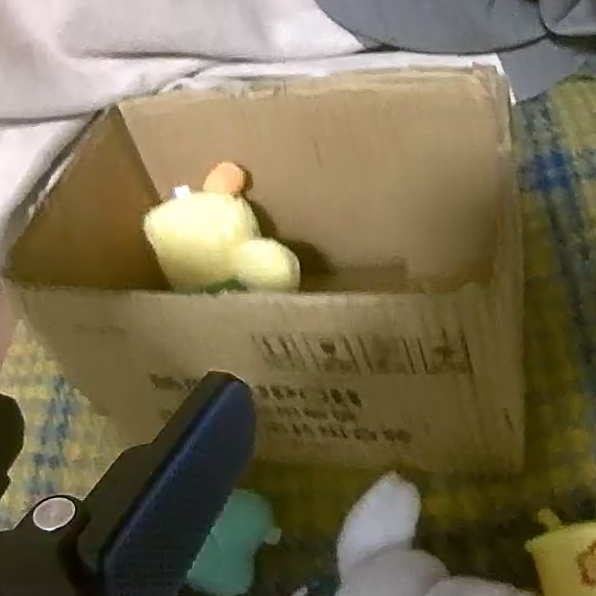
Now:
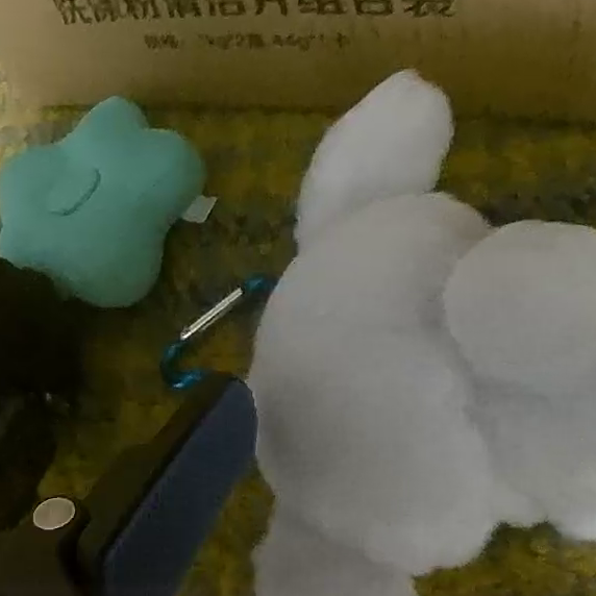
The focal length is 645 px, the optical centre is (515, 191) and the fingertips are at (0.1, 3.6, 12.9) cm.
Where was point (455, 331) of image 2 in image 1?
out of view
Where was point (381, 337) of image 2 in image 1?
out of view
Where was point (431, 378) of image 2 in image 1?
out of view
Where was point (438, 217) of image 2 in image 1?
[413, 568]
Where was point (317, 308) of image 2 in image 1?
out of view
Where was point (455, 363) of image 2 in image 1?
out of view
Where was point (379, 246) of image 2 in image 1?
[383, 586]
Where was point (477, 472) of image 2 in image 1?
out of view
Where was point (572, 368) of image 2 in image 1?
out of view
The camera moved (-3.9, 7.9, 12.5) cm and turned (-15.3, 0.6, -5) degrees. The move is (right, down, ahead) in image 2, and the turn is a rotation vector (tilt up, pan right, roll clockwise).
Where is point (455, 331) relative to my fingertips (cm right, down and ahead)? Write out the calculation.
Same point in image 1: out of view, so can't triangulate
Estimated depth ≈ 11.3 cm
Right of the camera = (x - centre x) · depth / focal length = (455 - 515) · 11.3 / 645 = -1.1 cm
Down from the camera = (y - centre y) · depth / focal length = (331 - 191) · 11.3 / 645 = 2.5 cm
Offset = (right, down, depth) - fingertips = (-1.1, 2.5, 11.3) - (0.1, 3.6, 12.9) = (-1.2, -1.1, -1.6) cm
Between the fingers? maybe
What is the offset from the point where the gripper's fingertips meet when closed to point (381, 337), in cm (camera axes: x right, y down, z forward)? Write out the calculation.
Same point in image 1: out of view, so can't triangulate
Estimated depth ≈ 11.2 cm
Right of the camera = (x - centre x) · depth / focal length = (381 - 515) · 11.2 / 645 = -2.3 cm
Down from the camera = (y - centre y) · depth / focal length = (337 - 191) · 11.2 / 645 = 2.5 cm
Offset = (right, down, depth) - fingertips = (-2.3, 2.5, 11.2) - (0.1, 3.6, 12.9) = (-2.4, -1.1, -1.7) cm
Between the fingers? maybe
